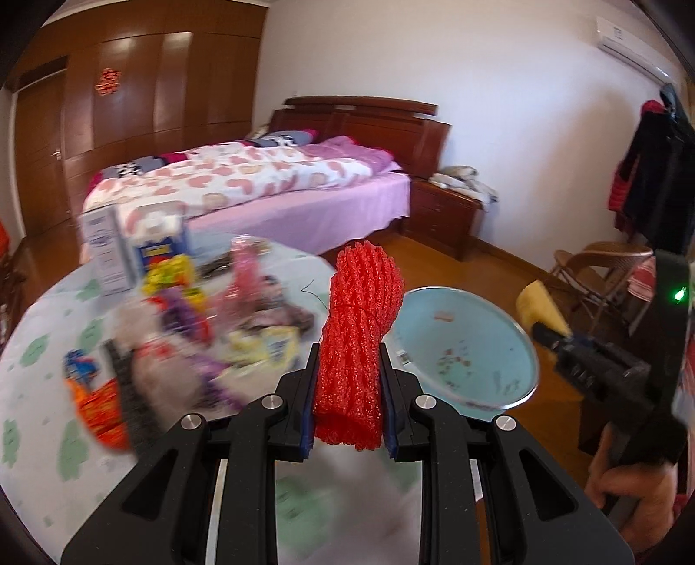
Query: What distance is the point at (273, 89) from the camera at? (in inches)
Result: Roughly 107.9 inches from the viewpoint.
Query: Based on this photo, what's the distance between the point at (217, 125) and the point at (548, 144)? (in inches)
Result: Looks like 144.8 inches.
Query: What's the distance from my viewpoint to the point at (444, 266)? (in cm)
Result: Roughly 176.1 centimeters from the viewpoint.
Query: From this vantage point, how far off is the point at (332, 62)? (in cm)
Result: That's 212.3 centimeters.
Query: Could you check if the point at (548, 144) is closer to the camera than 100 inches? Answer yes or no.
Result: yes
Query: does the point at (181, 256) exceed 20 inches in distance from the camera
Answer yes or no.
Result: no
